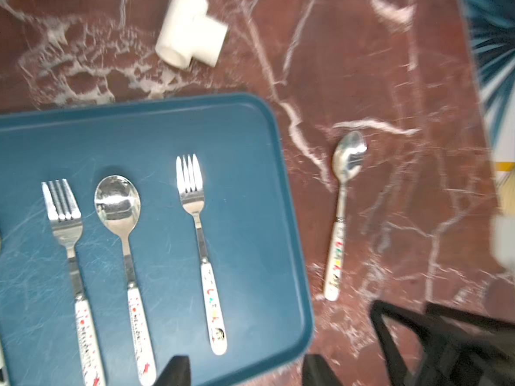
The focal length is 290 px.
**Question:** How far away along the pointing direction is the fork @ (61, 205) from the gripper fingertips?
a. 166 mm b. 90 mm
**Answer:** a. 166 mm

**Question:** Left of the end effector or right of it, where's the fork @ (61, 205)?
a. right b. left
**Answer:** b. left

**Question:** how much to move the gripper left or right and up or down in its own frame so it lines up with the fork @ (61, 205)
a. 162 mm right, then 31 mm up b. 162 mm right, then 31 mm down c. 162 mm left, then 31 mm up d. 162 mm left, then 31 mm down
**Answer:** d. 162 mm left, then 31 mm down

